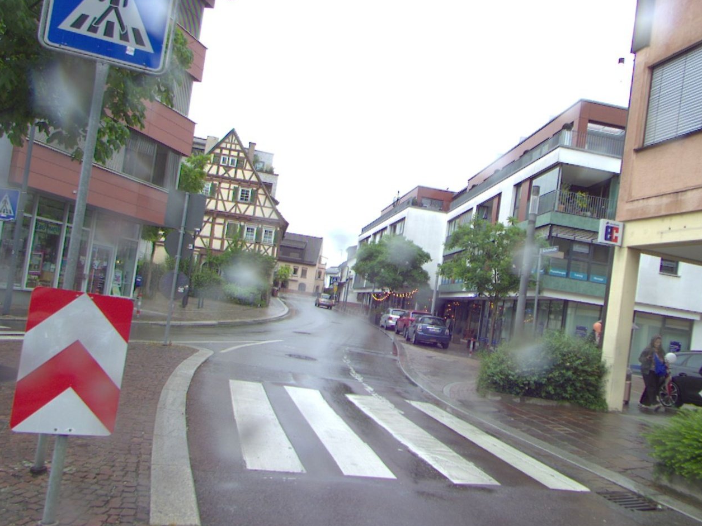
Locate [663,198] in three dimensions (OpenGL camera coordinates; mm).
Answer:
(5488, 1097, -9525)

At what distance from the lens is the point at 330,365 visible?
42.4ft

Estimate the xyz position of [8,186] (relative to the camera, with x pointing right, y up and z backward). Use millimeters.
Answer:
(-9562, 2039, -16008)

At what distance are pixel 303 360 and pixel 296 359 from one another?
0.16m

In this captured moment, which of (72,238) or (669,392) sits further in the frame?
(72,238)

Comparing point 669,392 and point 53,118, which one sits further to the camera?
point 669,392

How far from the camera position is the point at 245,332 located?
19.0 metres

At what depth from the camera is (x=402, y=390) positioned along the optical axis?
10436mm

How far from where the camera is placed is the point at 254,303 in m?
39.6

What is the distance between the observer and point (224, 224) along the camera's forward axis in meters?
45.9

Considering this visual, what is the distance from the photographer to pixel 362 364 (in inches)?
566

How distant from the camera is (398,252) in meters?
40.0

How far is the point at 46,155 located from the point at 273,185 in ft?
188

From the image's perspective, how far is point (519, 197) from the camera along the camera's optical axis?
31.5m

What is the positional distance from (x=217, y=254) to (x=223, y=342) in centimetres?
3224

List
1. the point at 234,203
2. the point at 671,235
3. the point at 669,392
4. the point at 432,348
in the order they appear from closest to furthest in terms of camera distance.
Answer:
the point at 671,235
the point at 669,392
the point at 432,348
the point at 234,203

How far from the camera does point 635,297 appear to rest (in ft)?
33.7

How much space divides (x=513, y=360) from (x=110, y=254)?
50.9 feet

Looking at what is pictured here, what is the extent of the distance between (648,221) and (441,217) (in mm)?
36687

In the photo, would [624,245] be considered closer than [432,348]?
Yes

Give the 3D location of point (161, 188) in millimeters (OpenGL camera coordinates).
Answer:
(-8526, 3190, -25498)

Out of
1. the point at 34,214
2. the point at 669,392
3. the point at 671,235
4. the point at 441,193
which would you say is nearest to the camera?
the point at 671,235

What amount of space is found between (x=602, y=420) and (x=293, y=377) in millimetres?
5846
